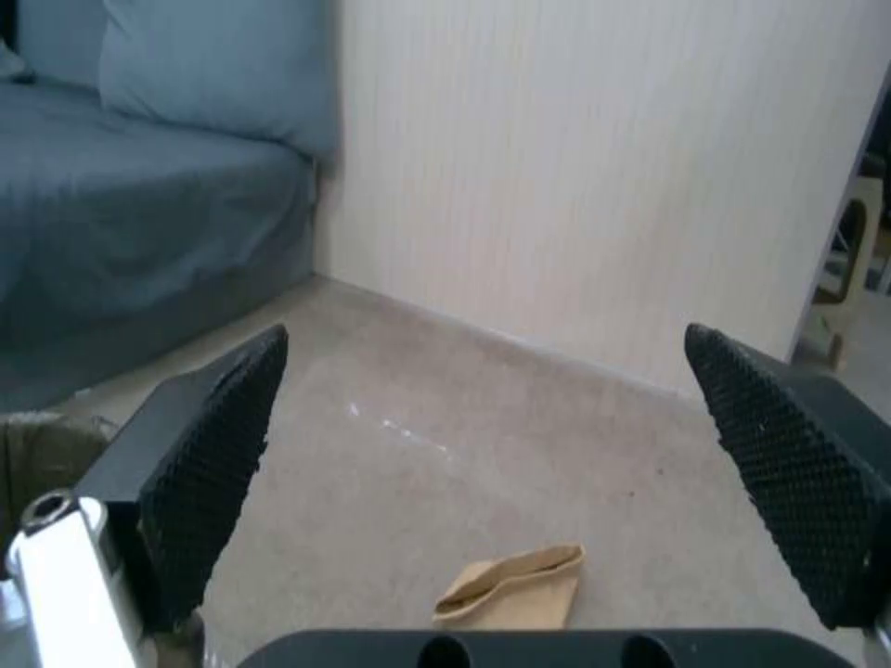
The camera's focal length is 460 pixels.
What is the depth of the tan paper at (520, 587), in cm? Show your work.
Real span ≈ 16.3 cm
Edge pixels: (450, 587), (576, 587)
Span in the image = 576 − 450 = 126 px
Distance = focal length × real span / span in the image = 460 × 16.3 / 126 = 59.5 cm
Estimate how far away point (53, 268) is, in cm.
67.3
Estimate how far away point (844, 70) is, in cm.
81.8
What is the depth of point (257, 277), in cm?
111.0
